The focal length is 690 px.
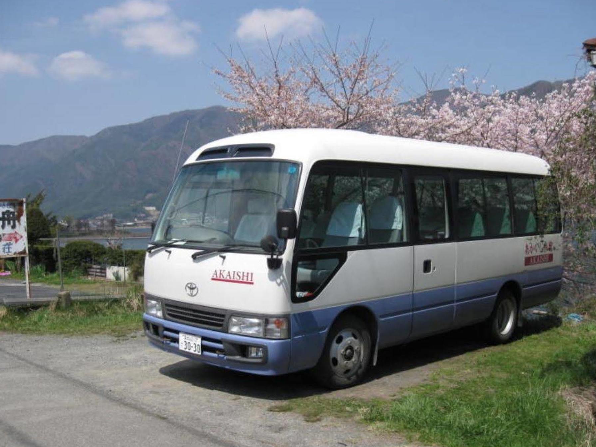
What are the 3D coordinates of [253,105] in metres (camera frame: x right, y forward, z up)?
(-1.24, 19.02, 3.27)

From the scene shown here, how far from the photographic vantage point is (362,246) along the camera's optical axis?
23.6 ft

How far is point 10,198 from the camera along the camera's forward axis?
12061mm

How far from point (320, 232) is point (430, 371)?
2.46 metres

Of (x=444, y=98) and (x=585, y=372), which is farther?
(x=444, y=98)

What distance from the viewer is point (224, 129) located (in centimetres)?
2616

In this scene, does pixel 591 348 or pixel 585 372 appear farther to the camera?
pixel 591 348

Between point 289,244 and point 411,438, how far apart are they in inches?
80.0

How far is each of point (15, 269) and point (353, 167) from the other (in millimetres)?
30653

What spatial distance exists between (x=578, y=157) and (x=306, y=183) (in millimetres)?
2782

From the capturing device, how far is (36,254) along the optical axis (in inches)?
1468

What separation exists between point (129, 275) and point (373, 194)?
25169mm

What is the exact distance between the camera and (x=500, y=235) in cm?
948

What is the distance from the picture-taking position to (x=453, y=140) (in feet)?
62.1

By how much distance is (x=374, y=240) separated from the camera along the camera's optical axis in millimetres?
7362

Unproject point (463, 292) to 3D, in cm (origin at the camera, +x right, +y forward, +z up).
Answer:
(211, 869, -88)

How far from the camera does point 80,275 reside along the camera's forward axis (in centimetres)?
3630

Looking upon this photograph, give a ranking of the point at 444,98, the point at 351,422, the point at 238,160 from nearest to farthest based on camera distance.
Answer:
the point at 351,422
the point at 238,160
the point at 444,98

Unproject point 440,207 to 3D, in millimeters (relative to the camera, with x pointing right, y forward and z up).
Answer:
(1755, 8426, 195)

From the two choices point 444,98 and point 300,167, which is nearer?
point 300,167

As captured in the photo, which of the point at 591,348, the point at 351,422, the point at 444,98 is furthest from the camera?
the point at 444,98

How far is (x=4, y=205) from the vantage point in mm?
12209

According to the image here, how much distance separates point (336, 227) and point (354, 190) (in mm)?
483
